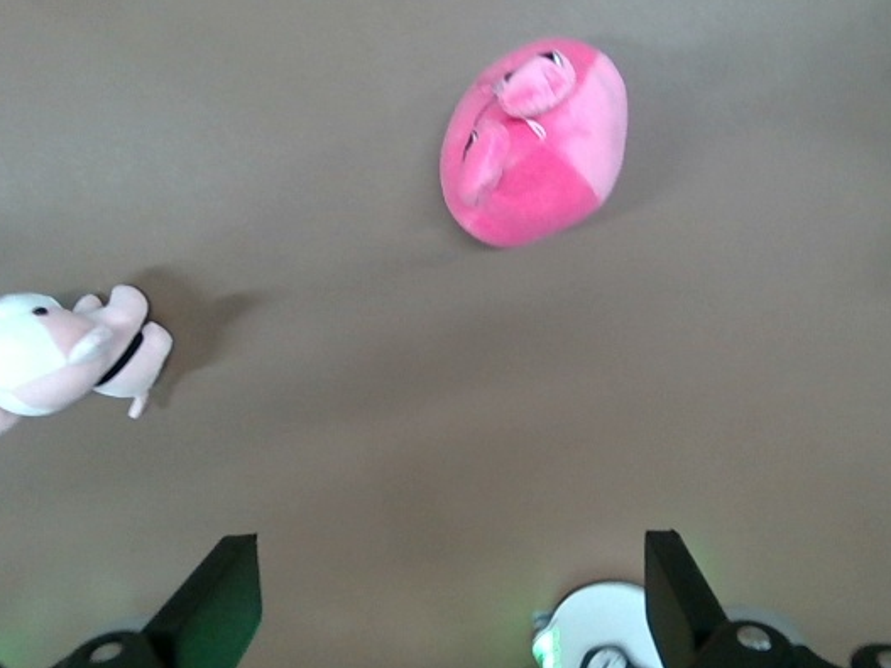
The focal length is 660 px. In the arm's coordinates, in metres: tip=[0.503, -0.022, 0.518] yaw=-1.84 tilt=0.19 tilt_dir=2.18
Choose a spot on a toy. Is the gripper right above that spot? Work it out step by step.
Toy: pixel (531, 156)
Going straight down, the gripper lands at: (543, 227)
Error right in the picture ≈ -0.004 m
Error up in the picture ≈ 0.078 m
Picture right, in the arm's axes = (cos(yaw), sin(yaw)) = (cos(-1.84), sin(-1.84)) = (-0.266, -0.964)
Picture up, in the arm's axes = (-sin(yaw), cos(yaw)) = (0.964, -0.266)
Move = error right × picture right + error up × picture up = -0.004 × (-0.266, -0.964) + 0.078 × (0.964, -0.266) = (0.076, -0.017) m
Target = tip + move = (0.503, -0.022) + (0.076, -0.017) = (0.579, -0.039) m
Length of the move = √(0.076² + (-0.017)²) = 0.078 m
Lined up (within 0.02 m)? 0.078 ≥ 0.02, so no
